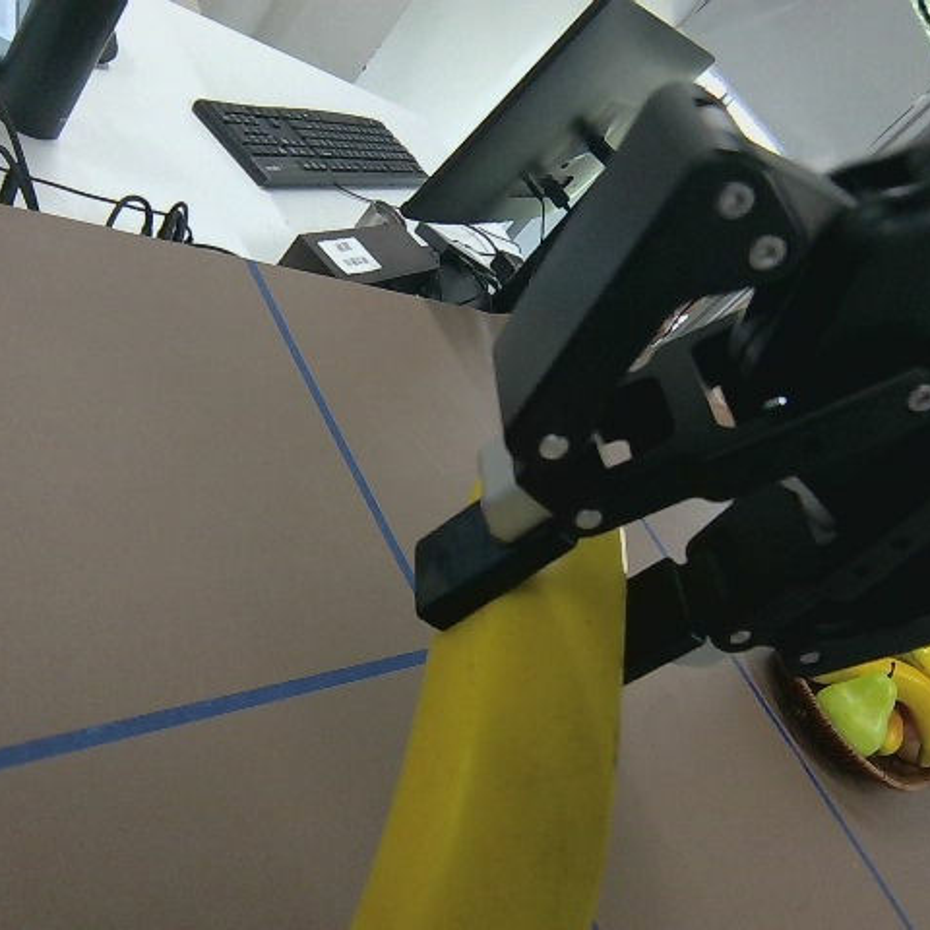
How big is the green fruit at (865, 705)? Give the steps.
Actual span: about 6.7 cm
Edge pixels: (845, 680), (886, 732)
Span in the image = sqrt((886 - 845)^2 + (732 - 680)^2) = 66 px
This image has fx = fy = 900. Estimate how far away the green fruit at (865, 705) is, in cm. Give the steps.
Distance from the camera = focal length * actual span / span in the image = 900 * 6.7 / 66 = 91.4 cm
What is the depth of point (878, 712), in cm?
94.6
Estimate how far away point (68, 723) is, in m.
0.44
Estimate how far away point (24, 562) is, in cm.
47.4
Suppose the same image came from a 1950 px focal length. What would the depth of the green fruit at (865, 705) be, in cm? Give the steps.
Distance from the camera = focal length * actual span / span in the image = 1950 * 6.7 / 66 = 198.0 cm
